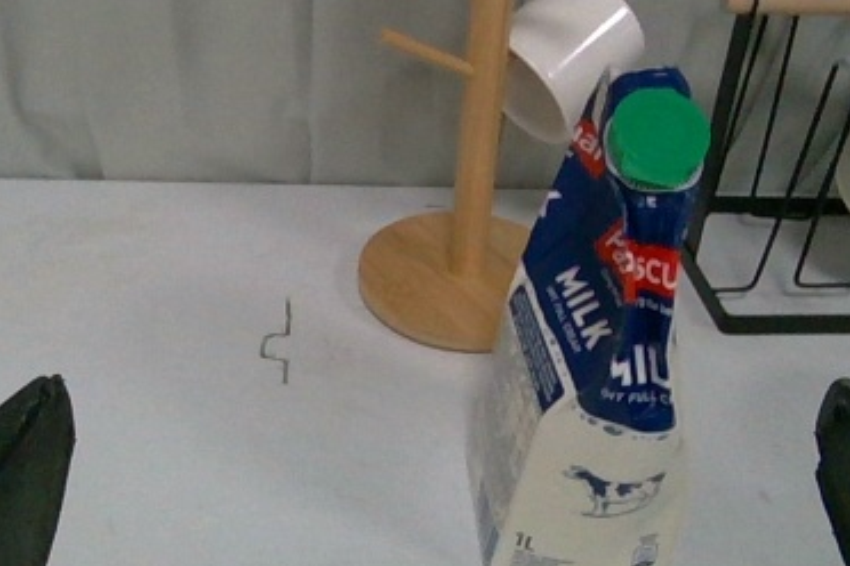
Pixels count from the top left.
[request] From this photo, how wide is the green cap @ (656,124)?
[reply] I'd say 3.0 centimetres.
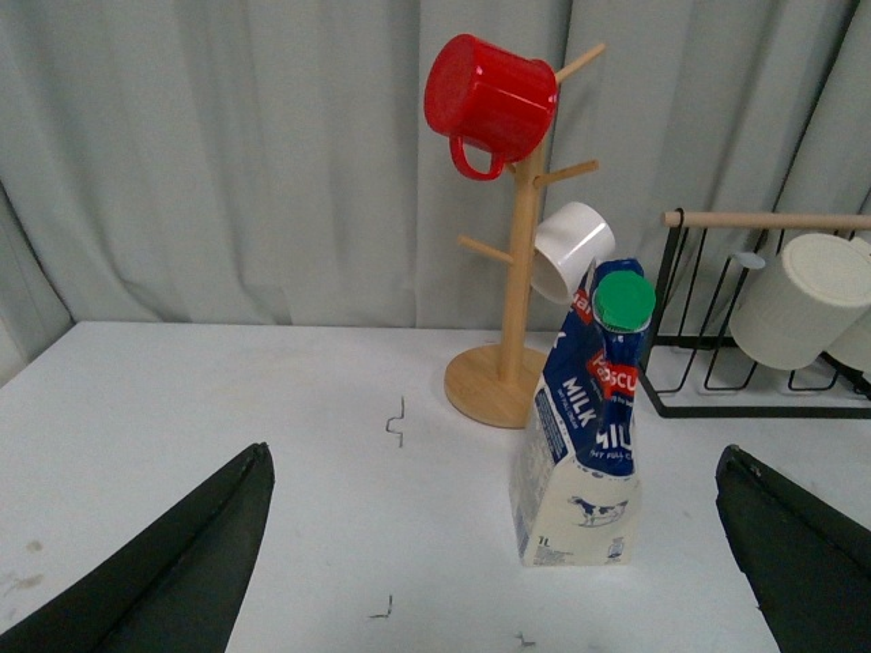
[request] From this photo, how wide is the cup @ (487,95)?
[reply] I'd say 9.1 centimetres.
